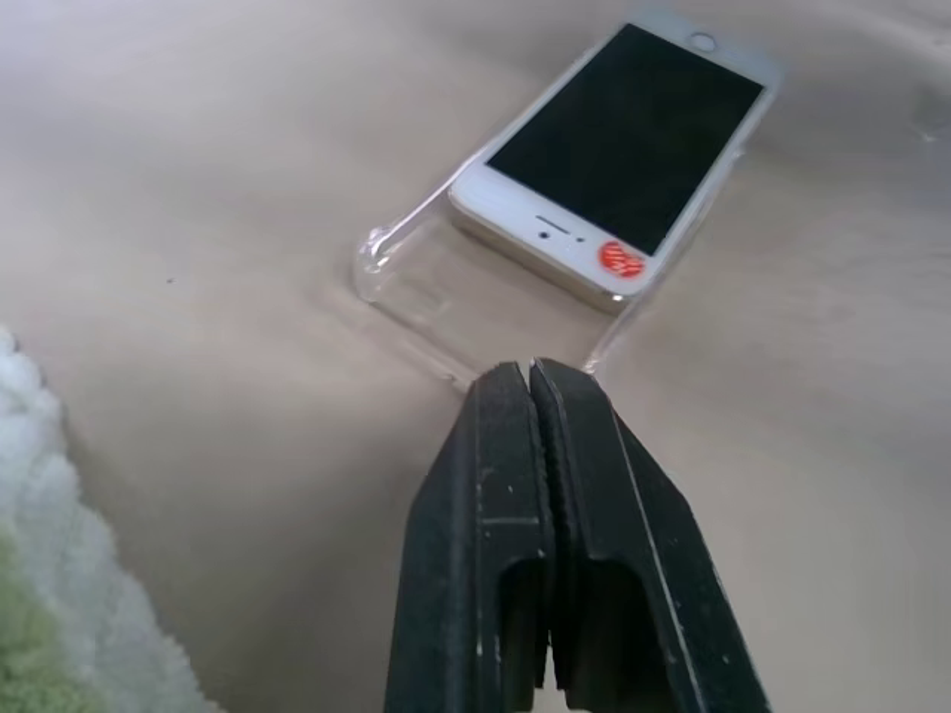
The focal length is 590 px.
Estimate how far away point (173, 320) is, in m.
0.11
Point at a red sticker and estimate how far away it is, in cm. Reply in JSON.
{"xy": [618, 260], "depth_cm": 13.2}
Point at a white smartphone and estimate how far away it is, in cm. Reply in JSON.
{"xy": [596, 181], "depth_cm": 14.6}
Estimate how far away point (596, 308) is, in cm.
13.4
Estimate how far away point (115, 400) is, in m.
0.10
